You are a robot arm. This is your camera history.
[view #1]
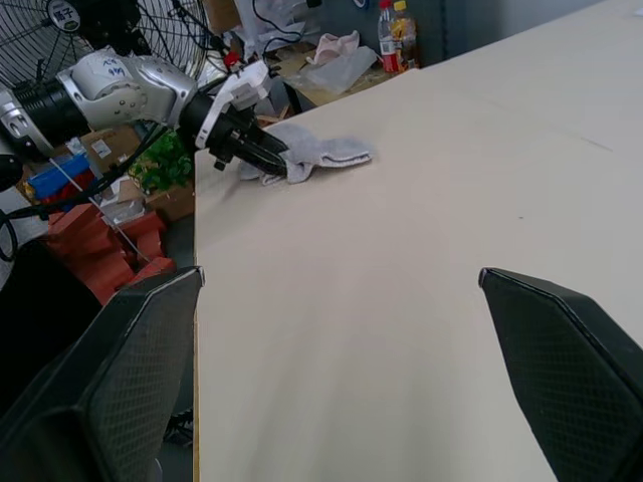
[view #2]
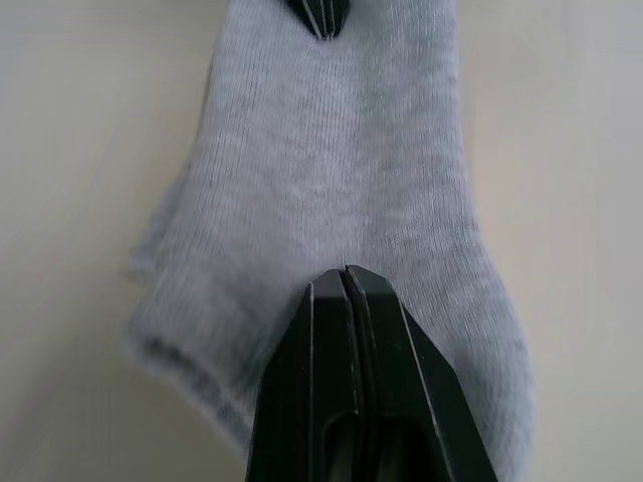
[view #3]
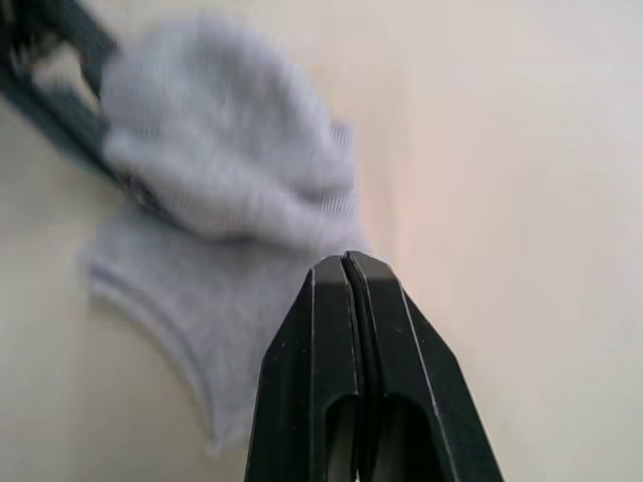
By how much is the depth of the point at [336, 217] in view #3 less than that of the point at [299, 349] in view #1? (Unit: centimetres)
15.5 cm
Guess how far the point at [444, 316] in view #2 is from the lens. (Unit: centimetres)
8.9 cm
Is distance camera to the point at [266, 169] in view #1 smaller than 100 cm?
yes
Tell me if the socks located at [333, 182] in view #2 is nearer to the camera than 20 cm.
yes
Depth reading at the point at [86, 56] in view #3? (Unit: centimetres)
12.7 cm
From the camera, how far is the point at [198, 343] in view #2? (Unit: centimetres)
7.2 cm
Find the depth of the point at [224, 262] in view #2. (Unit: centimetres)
8.5 cm
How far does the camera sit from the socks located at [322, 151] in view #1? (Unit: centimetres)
47.0 cm
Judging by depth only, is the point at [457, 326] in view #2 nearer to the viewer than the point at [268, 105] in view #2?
yes
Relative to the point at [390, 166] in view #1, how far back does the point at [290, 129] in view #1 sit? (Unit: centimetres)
13.8 cm
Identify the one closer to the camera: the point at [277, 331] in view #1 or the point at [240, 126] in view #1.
the point at [277, 331] in view #1
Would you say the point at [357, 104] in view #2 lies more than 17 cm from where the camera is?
no
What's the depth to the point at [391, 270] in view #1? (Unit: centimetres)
30.1 cm
